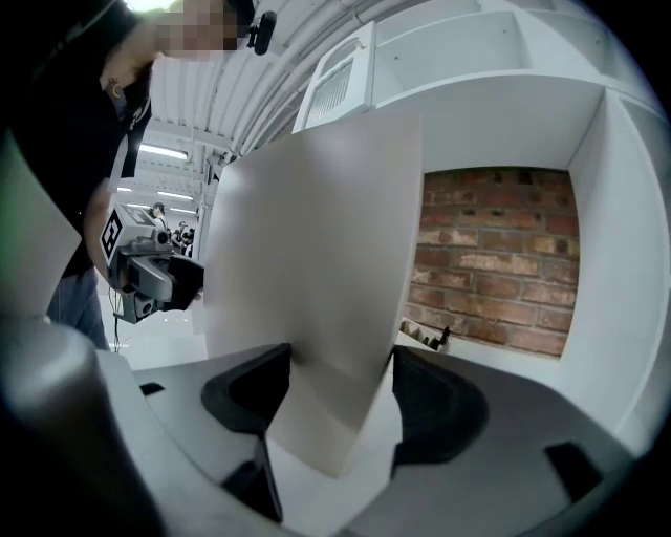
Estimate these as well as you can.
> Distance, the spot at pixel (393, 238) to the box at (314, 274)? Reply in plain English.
Straight-line distance, the spot at pixel (393, 238) to the box at (314, 274): 4.9 centimeters.
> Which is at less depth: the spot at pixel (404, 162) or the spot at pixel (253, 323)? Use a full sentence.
In this photo, of the spot at pixel (404, 162) and the spot at pixel (253, 323), the one closer to the camera is the spot at pixel (404, 162).
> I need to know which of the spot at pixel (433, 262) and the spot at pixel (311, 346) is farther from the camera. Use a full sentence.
Seen from the camera, of the spot at pixel (433, 262) and the spot at pixel (311, 346) the further one is the spot at pixel (433, 262).
